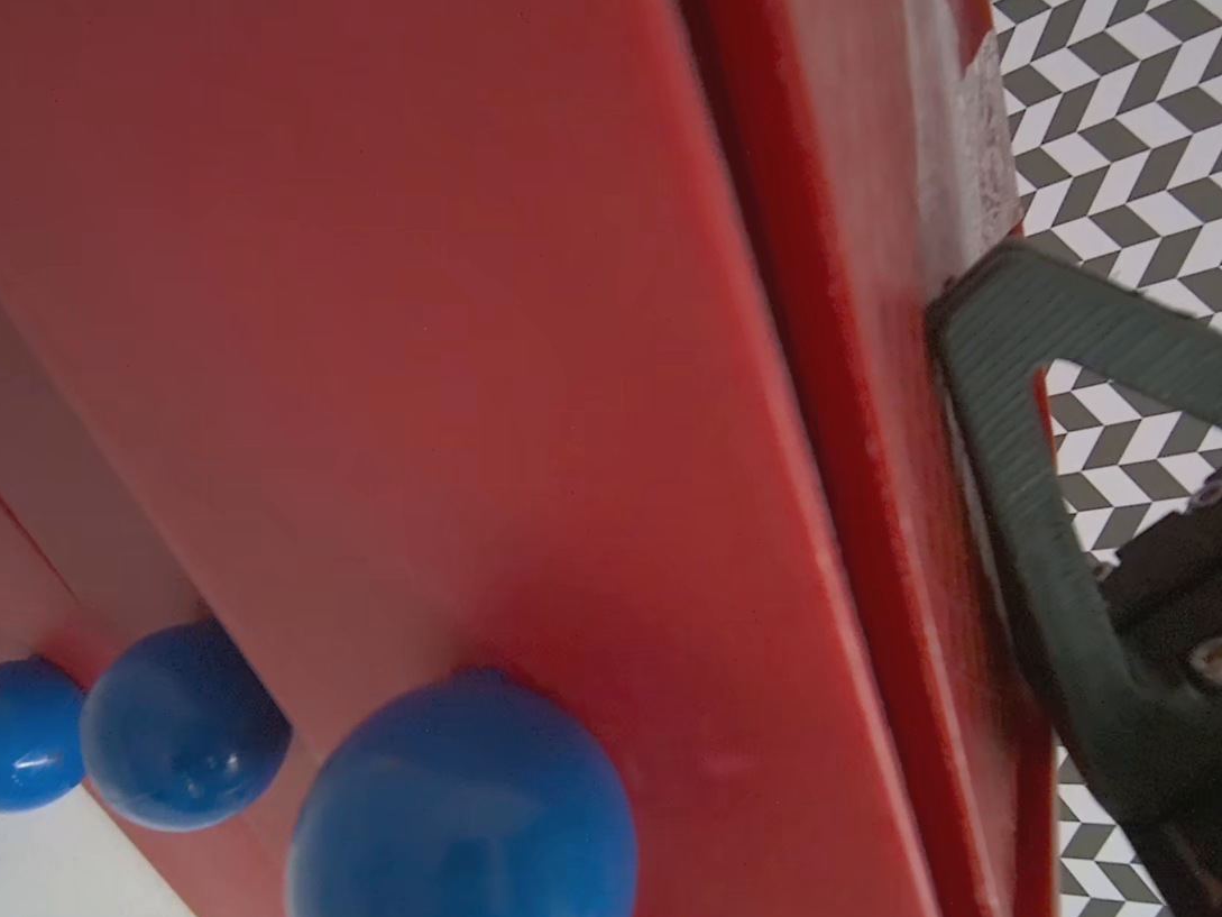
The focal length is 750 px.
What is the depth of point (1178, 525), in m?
0.125
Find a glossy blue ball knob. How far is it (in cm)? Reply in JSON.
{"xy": [181, 718], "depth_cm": 11.4}
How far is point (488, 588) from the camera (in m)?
0.074
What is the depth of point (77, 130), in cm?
6.2
